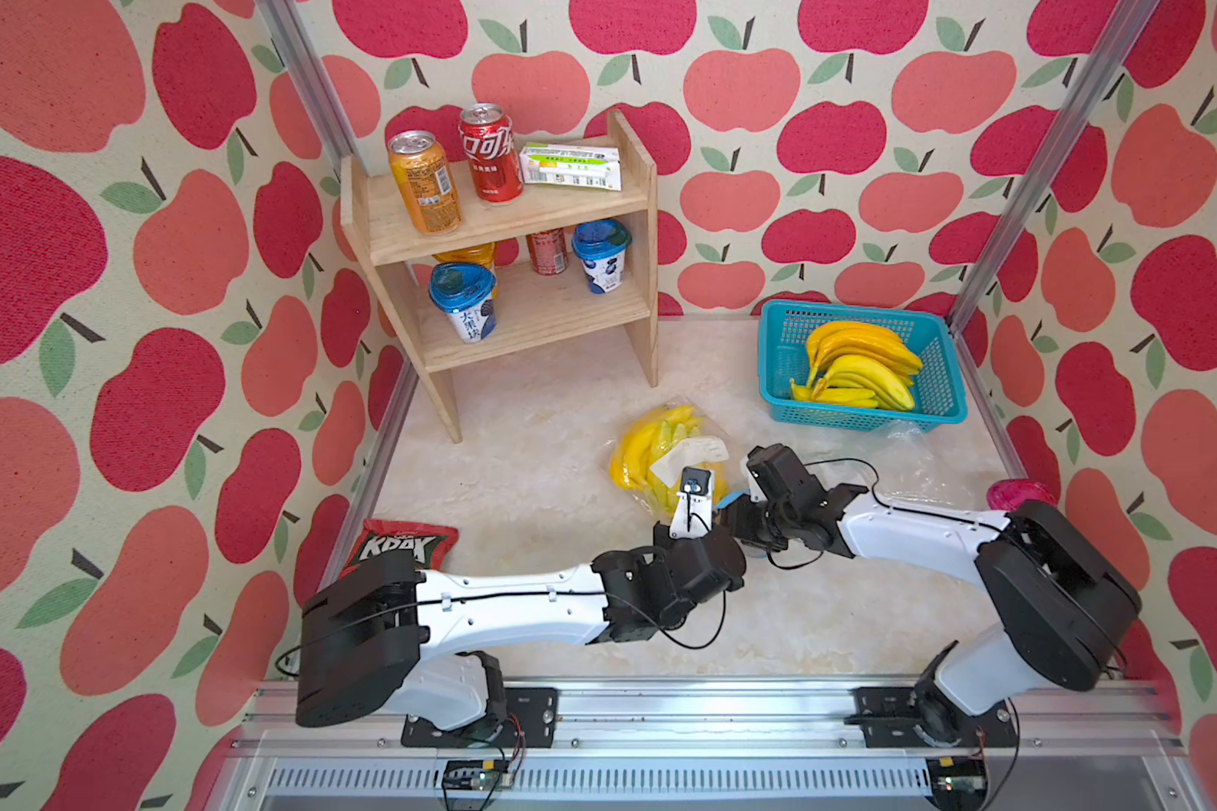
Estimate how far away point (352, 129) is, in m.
0.94
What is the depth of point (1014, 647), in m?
0.49
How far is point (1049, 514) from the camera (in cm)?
49.0
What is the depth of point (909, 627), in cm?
82.8
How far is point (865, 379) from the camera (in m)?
1.05
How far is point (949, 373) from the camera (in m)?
1.01
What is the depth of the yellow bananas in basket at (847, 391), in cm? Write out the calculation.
Physical span ≈ 20.0 cm
Edge pixels: (790, 391), (904, 391)
Span in the image = 904 − 790 = 114 px
Focal length ≈ 560 px
Distance from the camera = focal length × physical span / span in the image = 560 × 20.0 / 114 = 98.2 cm
